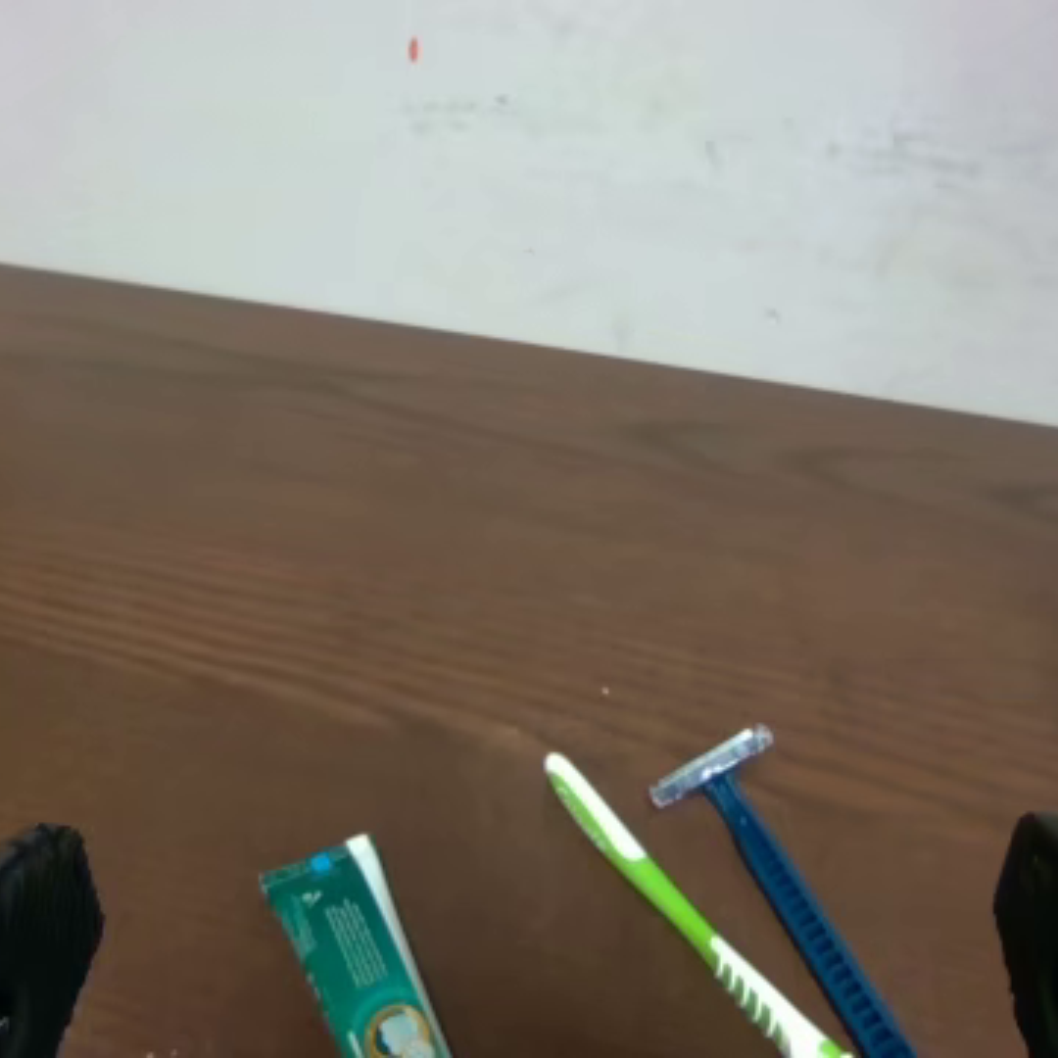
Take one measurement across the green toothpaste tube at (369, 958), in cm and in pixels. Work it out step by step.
Real span ≈ 2.6 cm
Endpoints: (310, 983), (406, 944)
Span in pixels = √((406 − 310)² + (983 − 944)²) = 104 px
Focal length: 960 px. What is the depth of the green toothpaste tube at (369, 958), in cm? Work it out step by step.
Distance = focal length × real span / span in pixels = 960 × 2.6 / 104 = 24.0 cm
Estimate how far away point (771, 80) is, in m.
0.512
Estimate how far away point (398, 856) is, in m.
0.289
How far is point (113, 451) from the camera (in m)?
0.471
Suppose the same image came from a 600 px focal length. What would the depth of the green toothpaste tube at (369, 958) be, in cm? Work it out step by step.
Distance = focal length × real span / span in pixels = 600 × 2.6 / 104 = 15.0 cm
